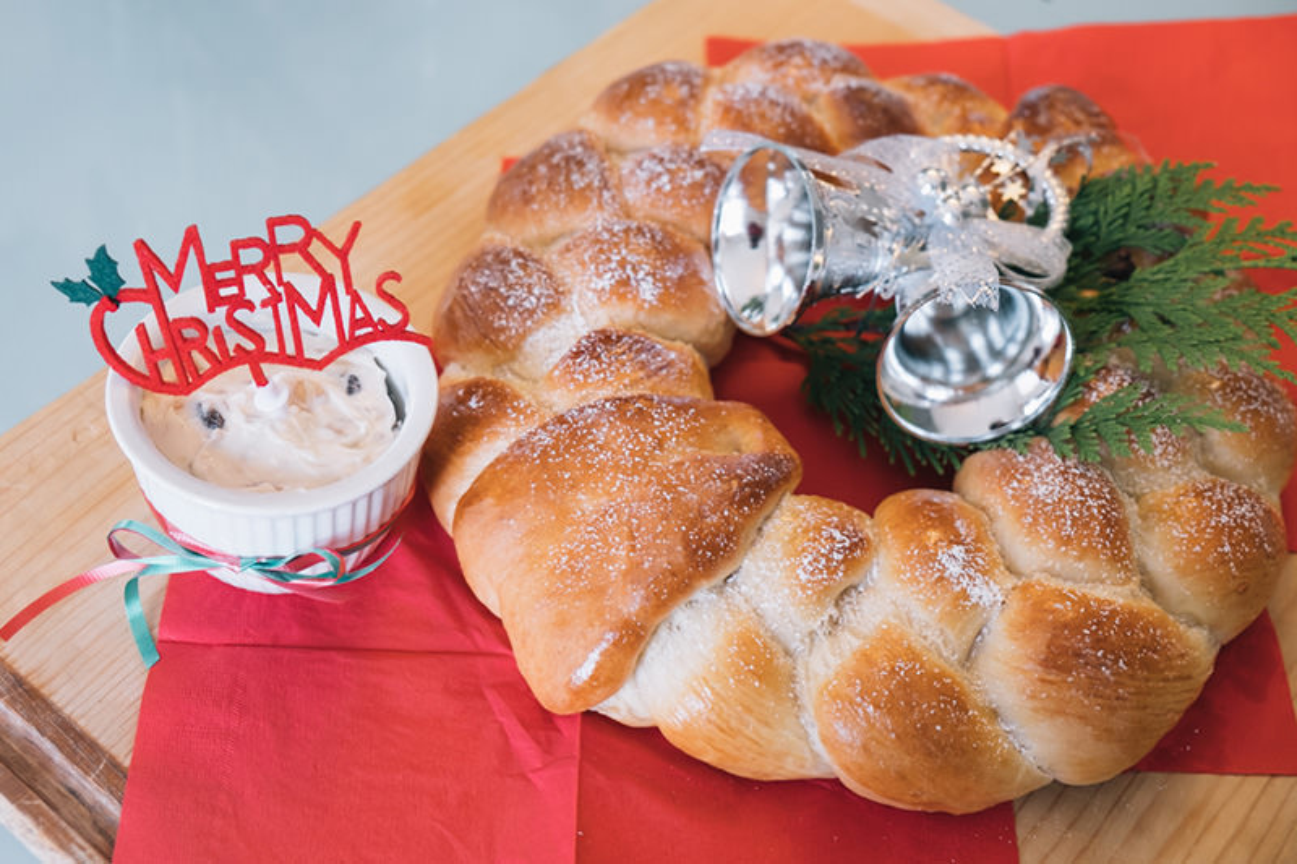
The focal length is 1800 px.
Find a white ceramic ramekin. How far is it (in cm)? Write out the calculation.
Position in the image: (281, 509)
Endpoints: (141, 483), (417, 457)
Apparent size = sqrt((417 - 141)**2 + (483 - 457)**2) = 277 px
Physical size ~ 7.8 cm
Depth = focal length * physical size / apparent size = 1800 * 7.8 / 277 = 50.7 cm
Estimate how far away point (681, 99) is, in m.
0.644
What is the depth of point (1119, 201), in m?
0.616
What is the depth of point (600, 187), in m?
0.612
